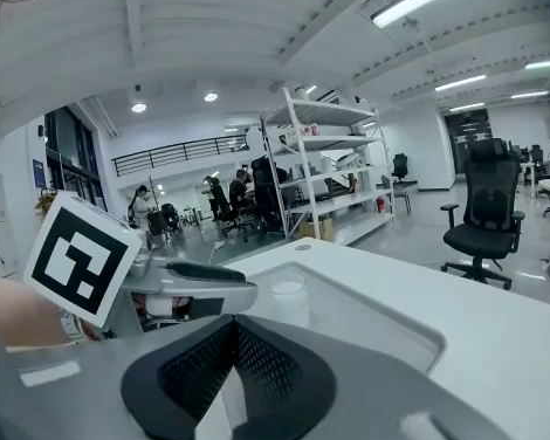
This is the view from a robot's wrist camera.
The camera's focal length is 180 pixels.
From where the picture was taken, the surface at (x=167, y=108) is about 5.6 metres away.
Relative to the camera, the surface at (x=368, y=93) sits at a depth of 3.3 metres.
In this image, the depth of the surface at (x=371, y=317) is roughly 0.2 metres.
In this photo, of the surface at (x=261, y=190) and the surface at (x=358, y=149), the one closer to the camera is the surface at (x=261, y=190).
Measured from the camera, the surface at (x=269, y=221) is 2.6 metres away.
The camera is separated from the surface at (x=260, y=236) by 2.6 metres.
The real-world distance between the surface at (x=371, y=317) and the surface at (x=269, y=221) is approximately 2.4 metres.
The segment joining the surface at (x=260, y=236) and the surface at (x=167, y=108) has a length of 6.8 metres.
